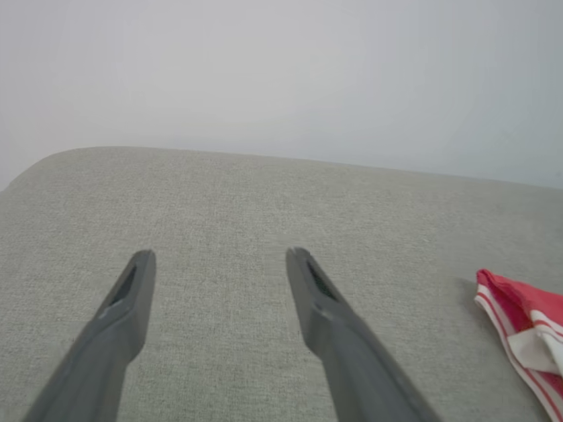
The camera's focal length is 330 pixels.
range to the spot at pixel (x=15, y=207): 28 cm
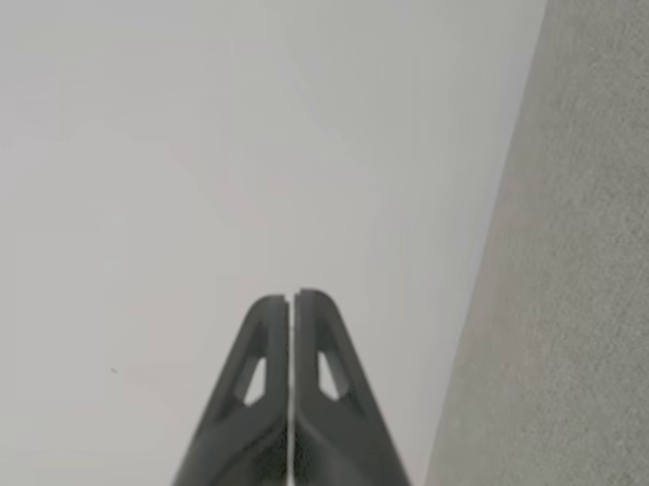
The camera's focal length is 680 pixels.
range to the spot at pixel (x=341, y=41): 51 cm
